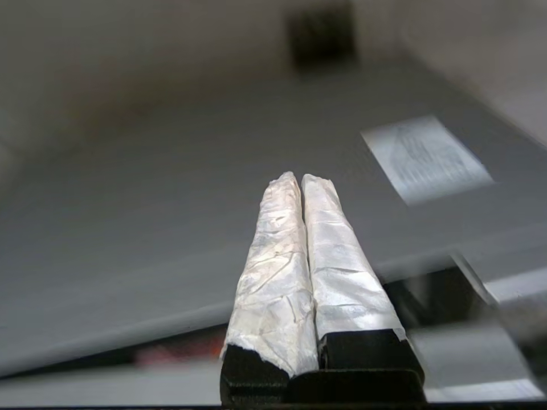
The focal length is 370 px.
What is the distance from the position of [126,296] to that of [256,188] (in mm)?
125

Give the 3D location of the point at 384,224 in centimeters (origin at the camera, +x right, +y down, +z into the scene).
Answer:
(7.1, 1.2, 23.8)

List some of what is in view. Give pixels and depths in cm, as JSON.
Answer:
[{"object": "white sticker", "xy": [425, 158], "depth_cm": 28.3}]

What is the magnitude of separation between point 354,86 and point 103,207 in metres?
0.29

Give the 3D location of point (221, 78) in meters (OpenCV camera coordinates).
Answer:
(-0.074, -0.178, 0.522)

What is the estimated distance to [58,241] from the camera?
299mm

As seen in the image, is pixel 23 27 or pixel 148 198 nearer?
pixel 148 198

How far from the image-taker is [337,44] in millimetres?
494

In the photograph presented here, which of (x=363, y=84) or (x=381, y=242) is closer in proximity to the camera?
(x=381, y=242)

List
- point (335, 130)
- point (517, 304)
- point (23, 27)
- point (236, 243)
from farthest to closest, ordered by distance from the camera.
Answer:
point (23, 27), point (335, 130), point (236, 243), point (517, 304)

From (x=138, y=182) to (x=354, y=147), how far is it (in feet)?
0.66

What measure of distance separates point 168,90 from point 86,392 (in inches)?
17.02

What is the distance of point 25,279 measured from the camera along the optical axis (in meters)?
0.27

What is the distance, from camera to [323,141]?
33.3 cm

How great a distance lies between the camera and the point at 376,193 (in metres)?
0.26

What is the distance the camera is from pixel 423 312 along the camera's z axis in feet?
0.66

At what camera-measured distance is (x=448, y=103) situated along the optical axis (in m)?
0.34

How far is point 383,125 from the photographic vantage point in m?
0.33
